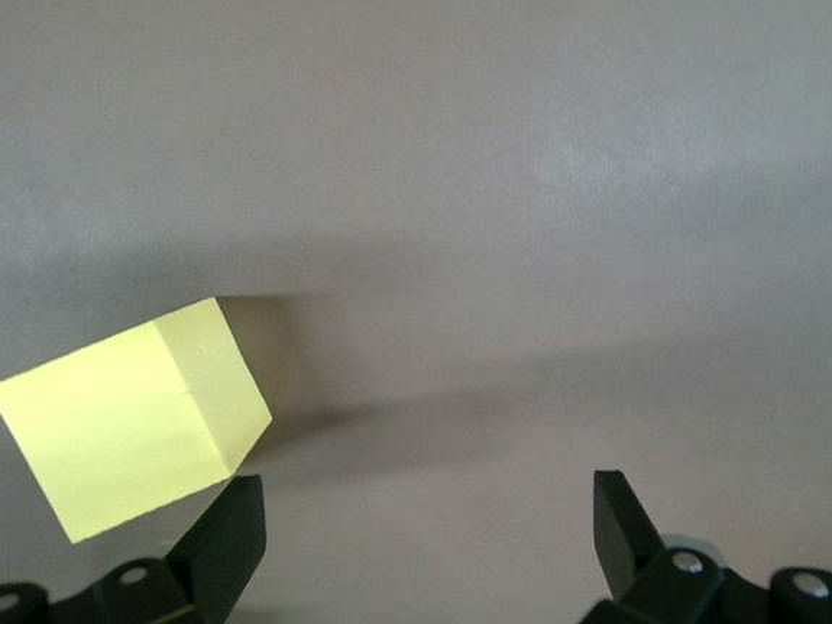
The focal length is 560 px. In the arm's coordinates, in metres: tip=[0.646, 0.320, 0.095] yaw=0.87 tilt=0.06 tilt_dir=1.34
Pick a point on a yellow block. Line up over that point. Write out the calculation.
Yellow block: pixel (149, 414)
Where the gripper would land: (429, 389)
Gap right in the picture ~ -0.097 m
Gap up in the picture ~ 0.011 m (measured in the arm's xy plane; from this camera angle, the point appears below the landing spot)
Picture right, in the arm's axes = (cos(yaw), sin(yaw)) = (cos(0.87), sin(0.87)) = (0.645, 0.764)
Picture up, in the arm's axes = (-sin(yaw), cos(yaw)) = (-0.764, 0.645)
Move = gap right * picture right + gap up * picture up = -0.097 * (0.645, 0.764) + 0.011 * (-0.764, 0.645) = (-0.071, -0.067) m
New position = tip + move = (0.646, 0.320) + (-0.071, -0.067) = (0.575, 0.253) m
Distance to move = sqrt((-0.071)**2 + (-0.067)**2) = 0.098 m
Already lined up (within 0.02 m)? 0.098 >= 0.02, so no
